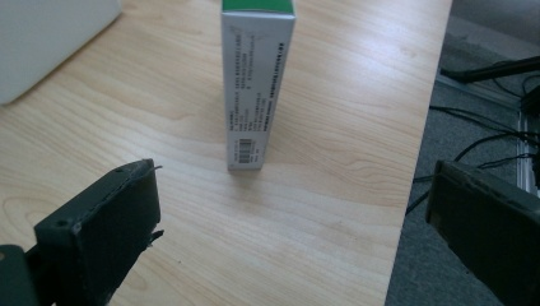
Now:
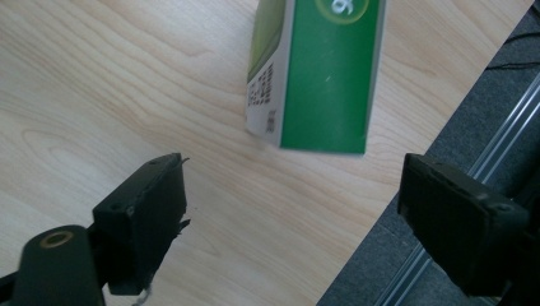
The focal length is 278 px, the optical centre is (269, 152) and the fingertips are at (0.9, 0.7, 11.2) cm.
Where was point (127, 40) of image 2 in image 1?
[122, 115]
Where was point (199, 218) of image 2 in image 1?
[183, 274]
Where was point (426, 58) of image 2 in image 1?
[376, 97]
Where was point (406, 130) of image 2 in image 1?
[386, 153]
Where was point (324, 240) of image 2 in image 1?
[341, 285]
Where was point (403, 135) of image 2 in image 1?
[385, 157]
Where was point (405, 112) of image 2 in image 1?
[378, 138]
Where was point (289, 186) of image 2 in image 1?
[283, 223]
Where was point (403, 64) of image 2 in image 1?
[359, 104]
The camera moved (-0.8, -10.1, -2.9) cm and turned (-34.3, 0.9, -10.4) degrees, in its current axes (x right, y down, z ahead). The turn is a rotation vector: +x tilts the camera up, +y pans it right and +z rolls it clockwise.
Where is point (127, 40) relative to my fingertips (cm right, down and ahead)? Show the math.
In image 1: (122, 115)
Lens distortion: small
Corrected for the turn = (122, 115) rotated by (34.3, -0.9, 10.4) degrees = (91, -142)
Disparity in y = -142 - 40 = -182 px
Pixels from centre = -142 - 152 = -294 px
Depth = (focal length × move down - pixels from centre × move ahead) / disparity = (278 × (-10.1) - (-294) × (-2.9)) / (-182) = (-2807.8 - 852.6) / (-182) = -3660.4 / (-182) = 20.1 cm
Right of the camera = (x - centre x) × depth / focal length = (127 - 269) × 20.1 / 278 = -10.3 cm
Down from the camera = (y - centre y) × depth / focal length = (40 - 152) × 20.1 / 278 = -8.1 cm
Offset = (right, down, depth) - fingertips = (-10.3, -8.1, 20.1) - (0.9, 0.7, 11.2) = (-11.2, -8.8, 8.9) cm
If I closed now, would that point be between the fingertips? no
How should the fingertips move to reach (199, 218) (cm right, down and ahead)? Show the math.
In image 1: (183, 274)
Lens distortion: small
Corrected for the turn = (183, 274) rotated by (34.3, -0.9, 10.4) degrees = (178, 84)
Disparity in y = 84 - 218 = -134 px
Pixels from centre = 84 - 152 = -68 px
Depth = (focal length × move down - pixels from centre × move ahead) / disparity = (278 × (-10.1) - (-68) × (-2.9)) / (-134) = (-2807.8 - 197.2) / (-134) = -3005 / (-134) = 22.4 cm
Right of the camera = (x - centre x) × depth / focal length = (199 - 269) × 22.4 / 278 = -5.6 cm
Down from the camera = (y - centre y) × depth / focal length = (218 - 152) × 22.4 / 278 = 5.3 cm
Offset = (right, down, depth) - fingertips = (-5.6, 5.3, 22.4) - (0.9, 0.7, 11.2) = (-6.5, 4.6, 11.2) cm
If I closed now, would that point be between the fingertips? no
